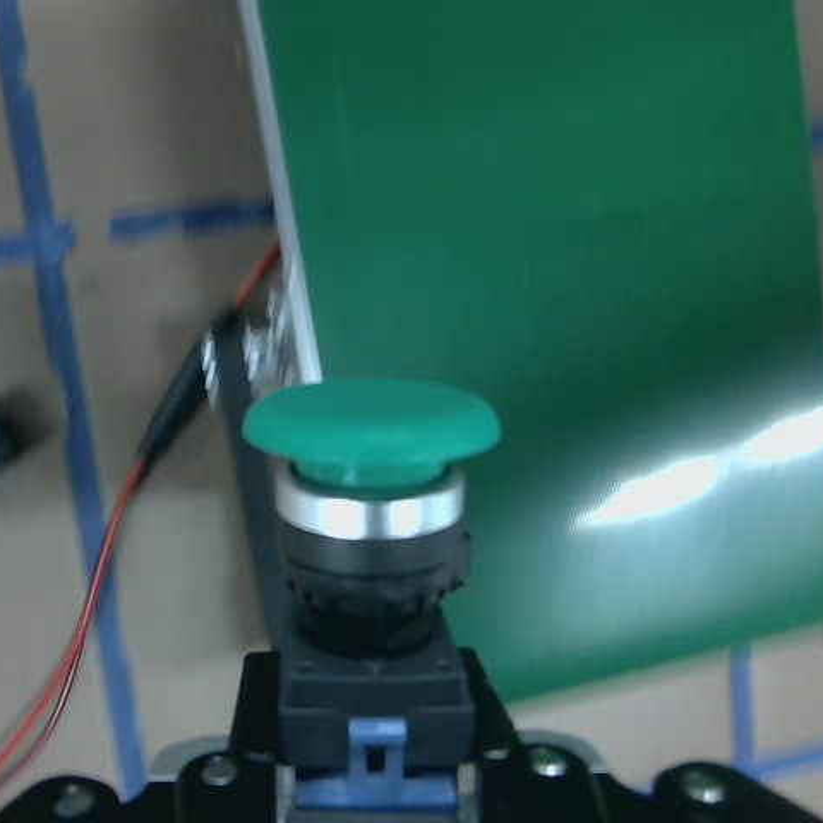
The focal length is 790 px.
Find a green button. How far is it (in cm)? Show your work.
Pixel: (362, 436)
Edges: (246, 435), (499, 435)
Size in pixels = 499 − 246 = 253 px
Real size ≈ 4.1 cm
Depth = focal length × real size ÷ size in pixels = 790 × 4.1 ÷ 253 = 12.8 cm
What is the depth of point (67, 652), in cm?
27.8
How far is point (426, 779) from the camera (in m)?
0.123
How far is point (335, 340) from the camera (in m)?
0.209
